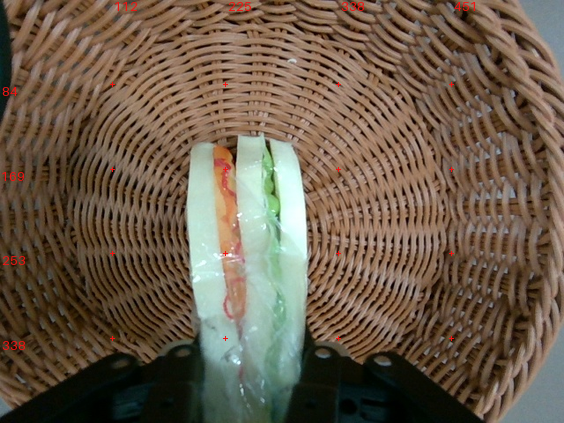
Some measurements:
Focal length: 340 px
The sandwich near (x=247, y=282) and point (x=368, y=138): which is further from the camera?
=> point (x=368, y=138)
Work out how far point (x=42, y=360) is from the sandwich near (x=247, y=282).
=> 139 mm
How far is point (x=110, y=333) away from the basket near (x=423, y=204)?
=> 199 mm
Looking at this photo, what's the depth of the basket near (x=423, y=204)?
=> 186 mm
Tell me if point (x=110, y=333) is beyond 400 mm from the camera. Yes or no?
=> no
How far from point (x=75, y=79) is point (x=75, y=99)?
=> 10 mm
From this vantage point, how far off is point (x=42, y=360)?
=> 184 mm
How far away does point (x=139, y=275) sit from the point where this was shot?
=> 200 mm
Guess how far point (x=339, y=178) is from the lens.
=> 185 mm
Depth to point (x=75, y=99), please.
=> 175 mm
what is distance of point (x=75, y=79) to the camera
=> 170 mm
